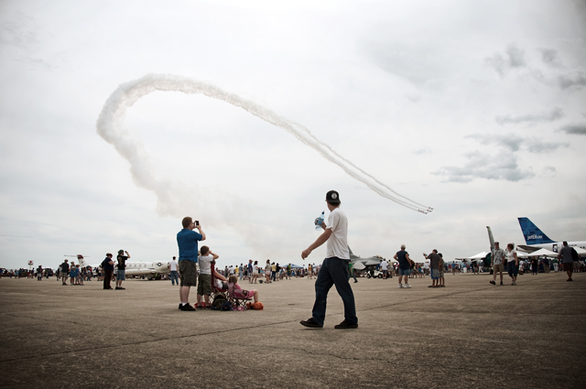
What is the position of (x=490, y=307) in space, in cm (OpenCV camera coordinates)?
(379, 218, 696)

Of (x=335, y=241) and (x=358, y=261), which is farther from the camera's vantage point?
(x=358, y=261)

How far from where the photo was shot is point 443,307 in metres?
7.43

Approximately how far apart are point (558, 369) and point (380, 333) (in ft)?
6.48

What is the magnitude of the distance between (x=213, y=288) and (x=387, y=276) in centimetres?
3074

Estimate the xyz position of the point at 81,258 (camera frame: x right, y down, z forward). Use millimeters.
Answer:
(-14462, 4373, 24703)

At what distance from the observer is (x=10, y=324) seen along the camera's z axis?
526 centimetres

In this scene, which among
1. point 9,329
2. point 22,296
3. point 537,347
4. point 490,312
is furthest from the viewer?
point 22,296

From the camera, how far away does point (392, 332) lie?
4.46 m

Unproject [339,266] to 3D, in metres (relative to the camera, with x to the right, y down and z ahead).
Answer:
(0.65, 1.02, 5.08)

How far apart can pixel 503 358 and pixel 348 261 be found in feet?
7.93

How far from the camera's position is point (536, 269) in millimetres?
35688

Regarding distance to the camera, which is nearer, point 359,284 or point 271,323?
point 271,323

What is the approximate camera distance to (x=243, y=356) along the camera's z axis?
131 inches

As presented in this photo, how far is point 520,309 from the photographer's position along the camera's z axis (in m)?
6.56

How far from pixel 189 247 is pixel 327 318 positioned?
10.6ft

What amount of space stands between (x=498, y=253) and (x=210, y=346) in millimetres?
15724

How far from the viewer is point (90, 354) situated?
3424mm

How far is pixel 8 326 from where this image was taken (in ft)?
16.7

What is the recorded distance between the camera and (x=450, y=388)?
236 centimetres

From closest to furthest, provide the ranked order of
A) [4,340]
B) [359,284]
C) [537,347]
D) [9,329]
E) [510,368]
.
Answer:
1. [510,368]
2. [537,347]
3. [4,340]
4. [9,329]
5. [359,284]

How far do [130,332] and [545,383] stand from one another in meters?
4.35

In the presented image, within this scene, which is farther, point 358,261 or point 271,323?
point 358,261
